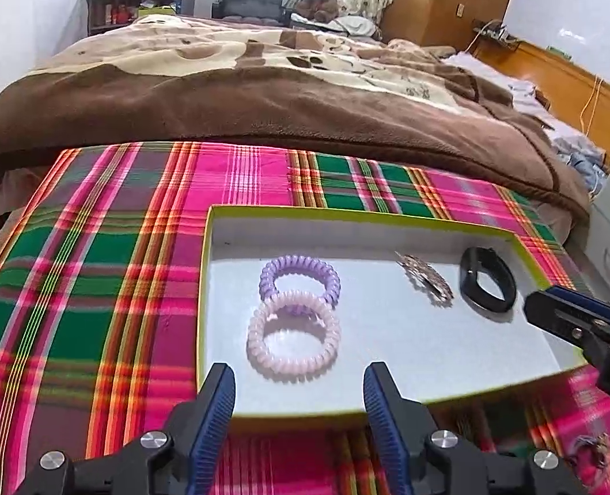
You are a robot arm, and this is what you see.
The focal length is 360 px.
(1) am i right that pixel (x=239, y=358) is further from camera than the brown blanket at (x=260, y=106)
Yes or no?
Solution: no
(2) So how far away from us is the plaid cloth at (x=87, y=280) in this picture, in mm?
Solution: 210 millimeters
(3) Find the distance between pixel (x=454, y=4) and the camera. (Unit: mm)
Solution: 1689 millimeters
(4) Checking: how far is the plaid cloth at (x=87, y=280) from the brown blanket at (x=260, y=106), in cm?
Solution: 54.4 centimeters
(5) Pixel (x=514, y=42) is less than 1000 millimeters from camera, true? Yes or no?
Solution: no
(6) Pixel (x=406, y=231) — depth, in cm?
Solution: 28.3 centimeters
